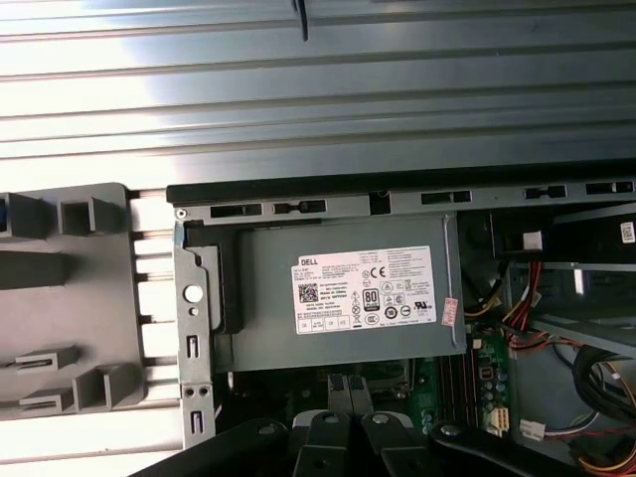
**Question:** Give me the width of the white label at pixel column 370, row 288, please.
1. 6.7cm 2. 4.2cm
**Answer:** 2

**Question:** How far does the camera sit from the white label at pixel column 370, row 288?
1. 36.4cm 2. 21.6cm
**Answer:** 2

